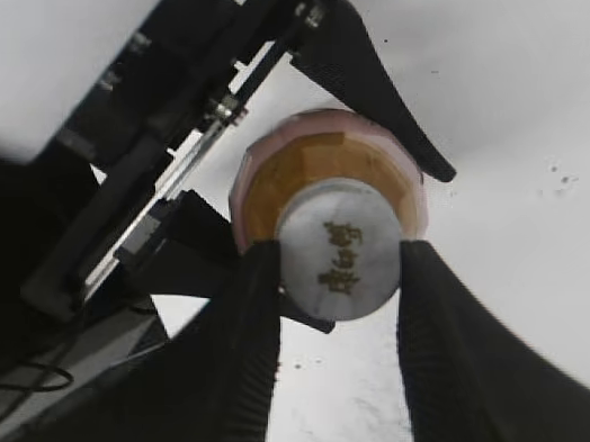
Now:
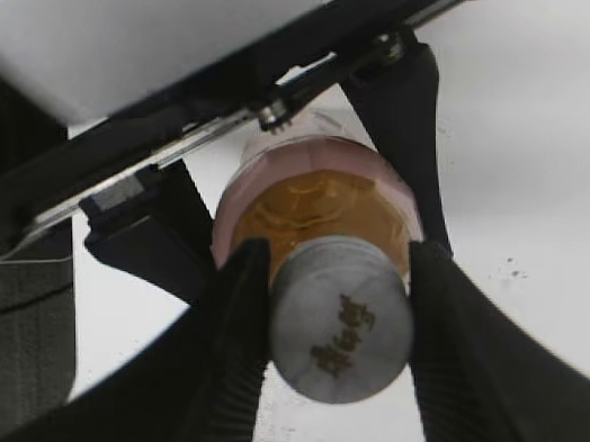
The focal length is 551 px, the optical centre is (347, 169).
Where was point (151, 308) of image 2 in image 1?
hidden
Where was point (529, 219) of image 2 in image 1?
[560, 124]
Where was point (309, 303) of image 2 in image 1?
[298, 240]
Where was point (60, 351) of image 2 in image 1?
hidden
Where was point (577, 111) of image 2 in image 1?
[564, 4]
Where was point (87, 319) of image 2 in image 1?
hidden
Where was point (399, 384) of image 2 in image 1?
hidden
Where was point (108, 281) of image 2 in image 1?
hidden
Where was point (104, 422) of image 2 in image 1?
on the gripper
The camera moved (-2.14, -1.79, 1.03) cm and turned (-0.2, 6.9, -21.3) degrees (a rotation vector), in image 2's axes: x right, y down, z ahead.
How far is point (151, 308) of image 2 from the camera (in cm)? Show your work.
In image 1: hidden, so can't triangulate
Estimated depth ≈ 32.2 cm
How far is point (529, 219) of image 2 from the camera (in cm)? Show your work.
In image 1: (560, 124)
Lens distortion: small
With the camera's turn undone = (560, 124) rotated by (0.2, -6.9, 21.3) degrees = (490, 189)
Parallax in x = 490 - 529 = -39 px
Pixels from centre = 490 - 347 = 143 px
Depth = (focal length × move right - pixels from centre × move ahead) / parallax = (551 × (-2.14) - 143 × 1.03) / (-39) = (-1179.14 - 147.29) / (-39) = -1326.43 / (-39) = 34.0 cm
